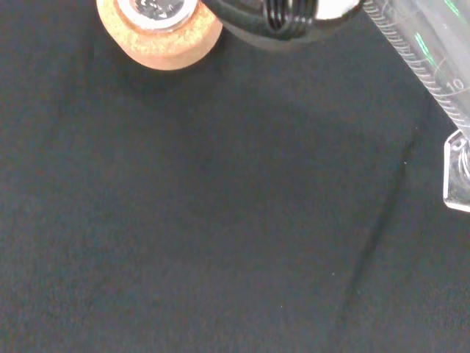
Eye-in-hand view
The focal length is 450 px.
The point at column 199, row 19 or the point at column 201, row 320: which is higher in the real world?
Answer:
The point at column 199, row 19
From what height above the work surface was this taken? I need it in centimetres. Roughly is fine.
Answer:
30 cm
